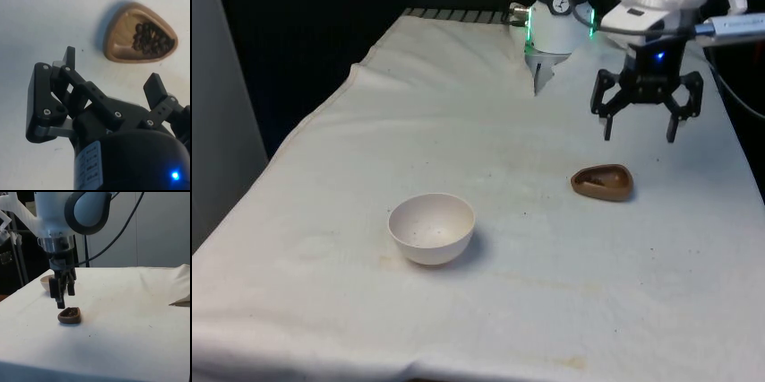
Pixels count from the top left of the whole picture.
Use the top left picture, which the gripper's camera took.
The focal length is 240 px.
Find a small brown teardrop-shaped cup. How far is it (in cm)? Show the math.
Pixel: (141, 34)
Endpoints: (105, 32), (174, 32)
Apparent span = 174 - 105 = 69 px
True span ~ 8.5 cm
Distance from the camera = focal length * true span / apparent span = 240 * 8.5 / 69 = 29.6 cm
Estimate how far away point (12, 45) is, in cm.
32.9
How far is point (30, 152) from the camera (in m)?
0.479
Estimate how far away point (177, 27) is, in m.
0.316
